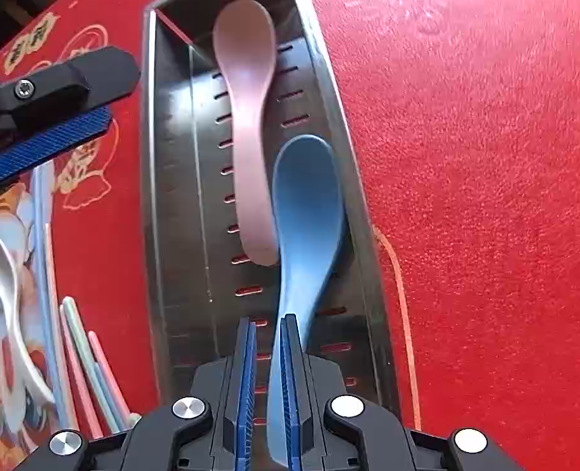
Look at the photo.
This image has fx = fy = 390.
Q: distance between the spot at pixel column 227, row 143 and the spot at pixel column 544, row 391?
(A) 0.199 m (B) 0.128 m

(A)

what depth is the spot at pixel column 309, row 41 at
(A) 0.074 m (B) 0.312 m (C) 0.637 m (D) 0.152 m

(D)

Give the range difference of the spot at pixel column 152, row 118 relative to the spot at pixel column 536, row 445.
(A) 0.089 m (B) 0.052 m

(B)

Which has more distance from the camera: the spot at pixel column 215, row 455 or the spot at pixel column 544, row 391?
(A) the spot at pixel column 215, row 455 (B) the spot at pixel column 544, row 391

(B)

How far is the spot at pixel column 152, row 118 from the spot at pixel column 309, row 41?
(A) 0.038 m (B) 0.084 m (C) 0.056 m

(B)

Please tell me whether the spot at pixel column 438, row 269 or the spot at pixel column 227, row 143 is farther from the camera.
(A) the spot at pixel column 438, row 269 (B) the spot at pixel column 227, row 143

(B)

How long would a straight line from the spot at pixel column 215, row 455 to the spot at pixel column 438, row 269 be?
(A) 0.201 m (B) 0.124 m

(B)

